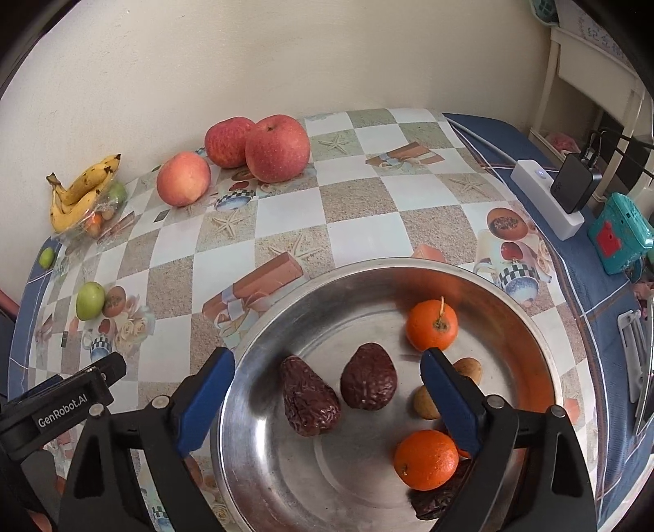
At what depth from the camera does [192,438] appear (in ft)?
0.206

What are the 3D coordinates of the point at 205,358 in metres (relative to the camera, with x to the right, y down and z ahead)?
(-0.100, 0.064, 0.184)

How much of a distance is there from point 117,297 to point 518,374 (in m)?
0.411

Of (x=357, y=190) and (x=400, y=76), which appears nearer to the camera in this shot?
(x=357, y=190)

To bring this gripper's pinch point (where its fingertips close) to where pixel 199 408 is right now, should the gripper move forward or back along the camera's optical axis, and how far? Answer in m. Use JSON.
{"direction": "back", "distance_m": 0.056}

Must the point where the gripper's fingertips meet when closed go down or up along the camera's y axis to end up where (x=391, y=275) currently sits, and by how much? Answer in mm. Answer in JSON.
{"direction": "up", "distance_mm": 41}

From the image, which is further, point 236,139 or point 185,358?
point 236,139

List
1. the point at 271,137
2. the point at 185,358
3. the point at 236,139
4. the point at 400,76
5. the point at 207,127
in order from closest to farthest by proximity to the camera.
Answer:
the point at 185,358 < the point at 271,137 < the point at 236,139 < the point at 400,76 < the point at 207,127

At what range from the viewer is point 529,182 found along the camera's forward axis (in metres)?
0.223

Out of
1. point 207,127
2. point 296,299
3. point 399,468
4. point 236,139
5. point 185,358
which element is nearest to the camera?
point 399,468

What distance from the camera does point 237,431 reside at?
13.5cm

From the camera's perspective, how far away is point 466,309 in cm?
16.5

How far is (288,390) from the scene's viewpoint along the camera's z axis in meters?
0.142

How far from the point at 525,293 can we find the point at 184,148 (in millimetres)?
536

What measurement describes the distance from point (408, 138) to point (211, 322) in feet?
1.100

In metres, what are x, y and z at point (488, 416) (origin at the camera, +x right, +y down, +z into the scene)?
(0.054, 0.045, 0.061)

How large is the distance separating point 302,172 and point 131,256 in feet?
0.804

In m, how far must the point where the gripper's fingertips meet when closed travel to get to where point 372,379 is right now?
0.035

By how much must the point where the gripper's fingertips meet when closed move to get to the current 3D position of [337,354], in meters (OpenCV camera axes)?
(0.008, 0.016, 0.046)

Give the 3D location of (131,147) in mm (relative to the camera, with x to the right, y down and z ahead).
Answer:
(-365, -251, 312)

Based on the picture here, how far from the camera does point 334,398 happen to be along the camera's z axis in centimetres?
14.2

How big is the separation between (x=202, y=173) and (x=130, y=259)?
0.145m

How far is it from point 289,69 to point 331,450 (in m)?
0.460

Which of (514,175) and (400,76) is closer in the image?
(514,175)

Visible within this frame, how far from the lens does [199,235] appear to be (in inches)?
9.59

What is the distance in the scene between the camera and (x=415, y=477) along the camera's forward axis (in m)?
0.103

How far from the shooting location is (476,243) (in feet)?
0.654
